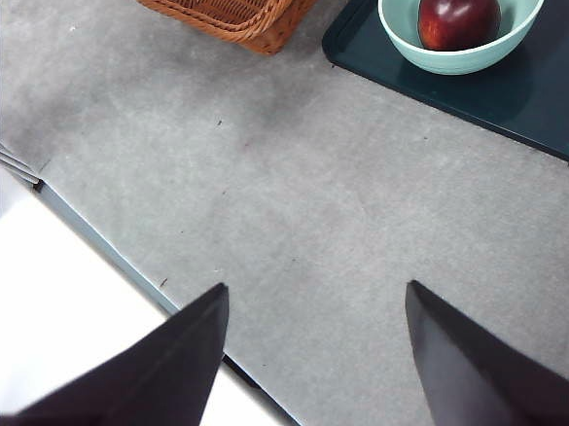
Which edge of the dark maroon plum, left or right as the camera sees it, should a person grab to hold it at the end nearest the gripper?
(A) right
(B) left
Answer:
B
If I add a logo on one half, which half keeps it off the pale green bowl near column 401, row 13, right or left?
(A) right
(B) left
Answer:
B
